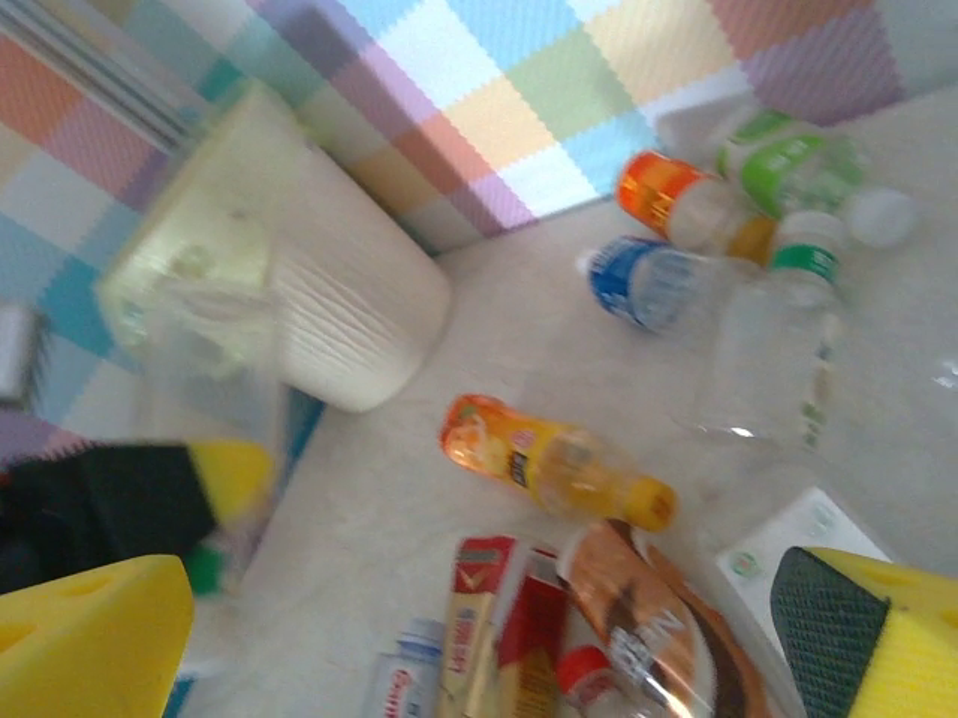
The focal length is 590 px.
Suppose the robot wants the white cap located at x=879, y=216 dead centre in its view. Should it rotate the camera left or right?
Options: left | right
right
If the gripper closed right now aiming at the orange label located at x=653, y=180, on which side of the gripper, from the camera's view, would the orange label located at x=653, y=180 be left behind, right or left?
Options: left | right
right
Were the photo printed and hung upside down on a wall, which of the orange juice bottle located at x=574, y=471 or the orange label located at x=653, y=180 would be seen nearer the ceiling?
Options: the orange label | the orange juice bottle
the orange juice bottle
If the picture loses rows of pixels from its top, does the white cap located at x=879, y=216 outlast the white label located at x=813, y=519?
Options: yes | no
no
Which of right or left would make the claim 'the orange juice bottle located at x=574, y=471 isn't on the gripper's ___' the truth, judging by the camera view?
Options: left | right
left
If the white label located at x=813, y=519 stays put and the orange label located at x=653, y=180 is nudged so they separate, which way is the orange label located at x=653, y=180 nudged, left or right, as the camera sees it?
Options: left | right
left
